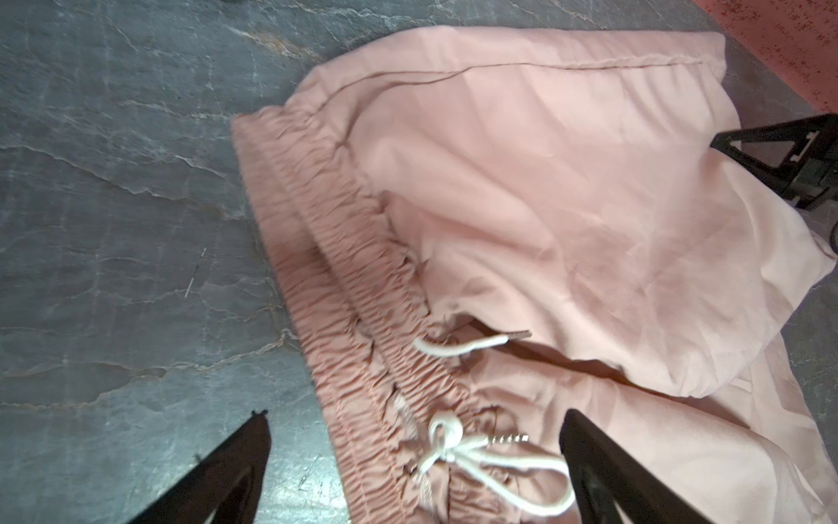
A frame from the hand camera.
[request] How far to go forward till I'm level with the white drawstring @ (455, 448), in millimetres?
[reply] 34 millimetres ahead.
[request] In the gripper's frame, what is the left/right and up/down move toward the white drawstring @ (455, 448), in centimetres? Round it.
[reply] Move 2 centimetres right and 6 centimetres down.
